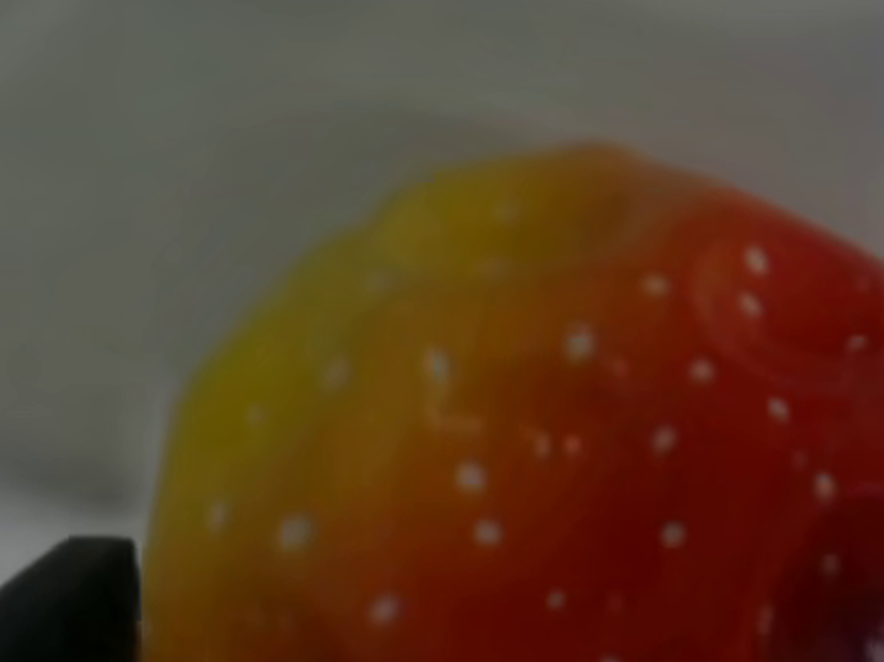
1. Determine how far the end effector tips are from the ball located at (581, 521).
1) 0.005 m
2) 0.010 m
3) 0.021 m
4) 0.043 m
4)
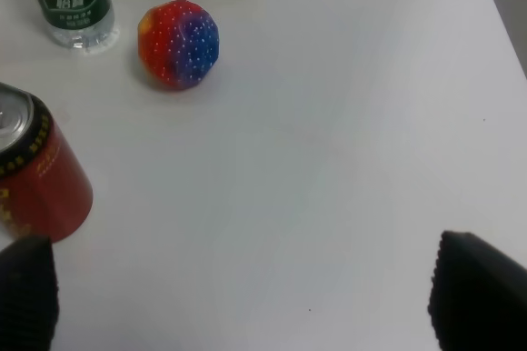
2. Determine how far the end effector tips are from the ball.
1) 1.045 m
2) 0.580 m
3) 0.321 m
3)
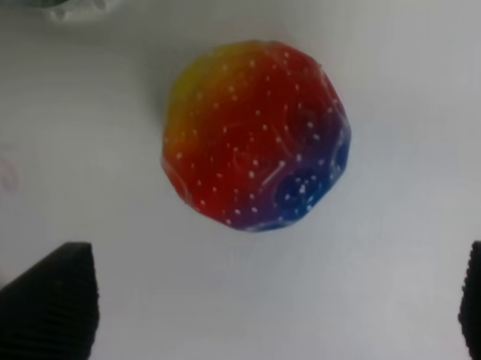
3. Determine how far the end effector tips are from the ball located at (256, 135).
1) 0.054 m
2) 0.082 m
3) 0.024 m
4) 0.036 m
1)
